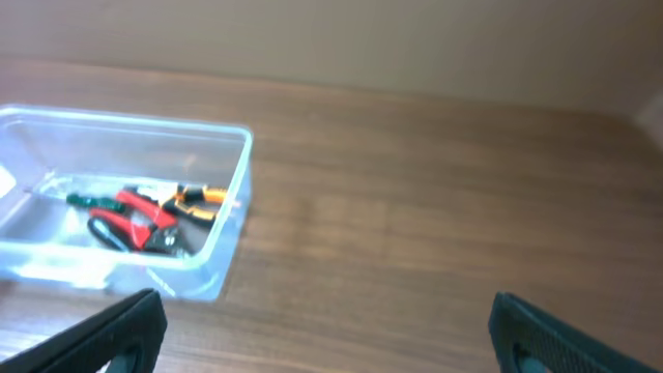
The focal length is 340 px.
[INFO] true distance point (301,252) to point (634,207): 0.48 m
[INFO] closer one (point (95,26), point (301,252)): point (301,252)
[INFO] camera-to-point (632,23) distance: 0.53 m
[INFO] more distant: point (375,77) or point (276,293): point (375,77)
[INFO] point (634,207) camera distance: 0.47 m
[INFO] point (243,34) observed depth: 0.61 m
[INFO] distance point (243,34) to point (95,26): 0.29 m
